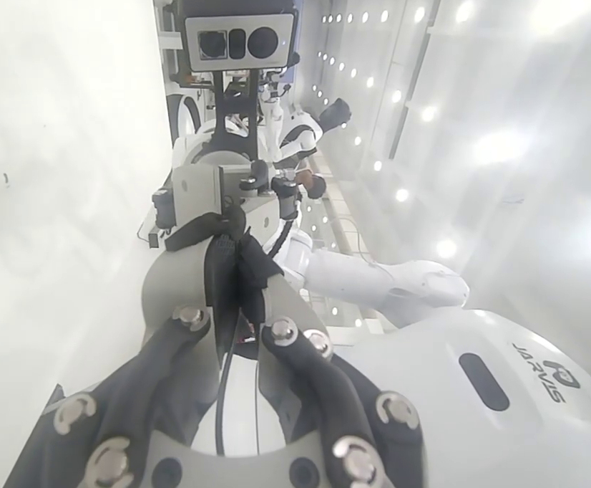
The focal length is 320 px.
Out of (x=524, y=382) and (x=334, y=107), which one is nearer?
(x=524, y=382)

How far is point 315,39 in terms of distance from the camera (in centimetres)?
608.6

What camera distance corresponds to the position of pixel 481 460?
347mm

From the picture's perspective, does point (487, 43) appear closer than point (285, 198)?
No

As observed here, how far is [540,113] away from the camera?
13.174 ft

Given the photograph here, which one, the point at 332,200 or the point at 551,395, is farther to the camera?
the point at 332,200

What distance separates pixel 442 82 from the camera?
5208 millimetres

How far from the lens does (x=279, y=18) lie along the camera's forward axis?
7.04 inches

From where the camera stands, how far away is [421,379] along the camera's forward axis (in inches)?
16.51

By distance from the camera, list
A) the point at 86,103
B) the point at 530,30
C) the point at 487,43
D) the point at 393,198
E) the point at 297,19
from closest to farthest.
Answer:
the point at 297,19 → the point at 86,103 → the point at 530,30 → the point at 487,43 → the point at 393,198

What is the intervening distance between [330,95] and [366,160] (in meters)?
1.42

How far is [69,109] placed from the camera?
31.5cm

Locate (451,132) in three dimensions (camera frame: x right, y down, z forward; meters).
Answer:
(2.143, -1.596, 5.053)

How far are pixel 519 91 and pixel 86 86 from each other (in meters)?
4.99

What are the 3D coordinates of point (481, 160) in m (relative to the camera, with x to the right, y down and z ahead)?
(2.324, -1.081, 4.636)

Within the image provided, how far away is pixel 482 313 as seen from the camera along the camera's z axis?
0.50 meters

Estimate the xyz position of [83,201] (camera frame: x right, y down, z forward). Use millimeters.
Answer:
(-257, -51, 346)

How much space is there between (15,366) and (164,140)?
535 millimetres

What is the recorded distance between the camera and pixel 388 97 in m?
6.11

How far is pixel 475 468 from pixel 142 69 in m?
0.70

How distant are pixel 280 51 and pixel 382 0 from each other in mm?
7207

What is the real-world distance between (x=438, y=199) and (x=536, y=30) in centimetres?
212.1

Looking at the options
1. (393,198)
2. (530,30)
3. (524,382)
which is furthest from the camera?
(393,198)
